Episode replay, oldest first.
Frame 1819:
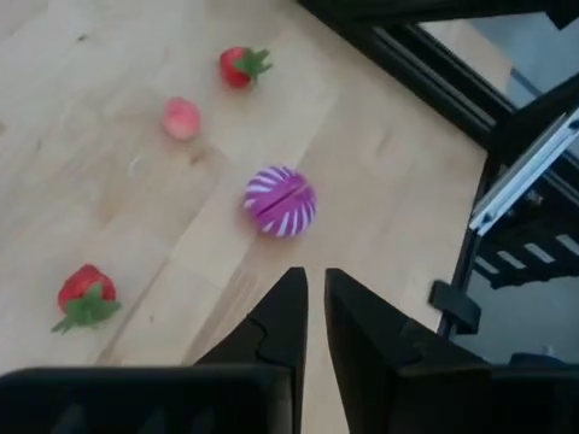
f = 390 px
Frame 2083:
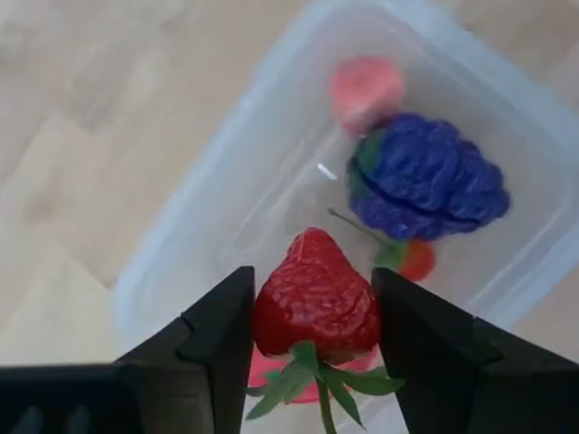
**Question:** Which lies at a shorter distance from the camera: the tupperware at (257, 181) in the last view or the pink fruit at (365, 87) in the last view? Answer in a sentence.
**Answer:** That's the pink fruit.

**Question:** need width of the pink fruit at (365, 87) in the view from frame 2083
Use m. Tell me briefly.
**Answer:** Around 0.030 m across.

